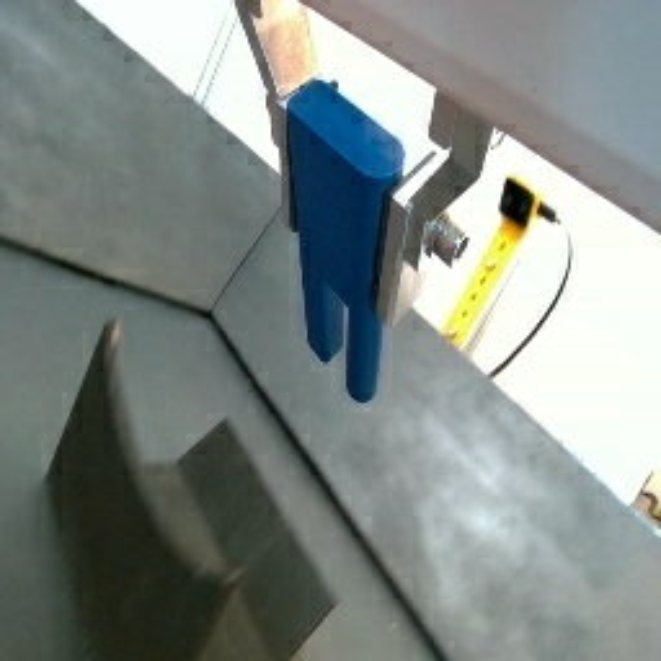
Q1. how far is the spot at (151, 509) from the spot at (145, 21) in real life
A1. approximately 99.5 cm

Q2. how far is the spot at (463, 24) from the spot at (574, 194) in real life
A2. approximately 54.8 cm

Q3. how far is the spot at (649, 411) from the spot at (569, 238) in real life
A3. approximately 17.3 cm

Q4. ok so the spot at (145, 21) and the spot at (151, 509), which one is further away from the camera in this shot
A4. the spot at (145, 21)

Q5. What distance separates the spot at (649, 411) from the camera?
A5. approximately 42.1 cm

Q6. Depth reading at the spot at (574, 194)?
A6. approximately 51.8 cm

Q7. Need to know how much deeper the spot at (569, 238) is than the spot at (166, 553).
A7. approximately 35.2 cm

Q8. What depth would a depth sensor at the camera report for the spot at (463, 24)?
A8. approximately 7.0 cm

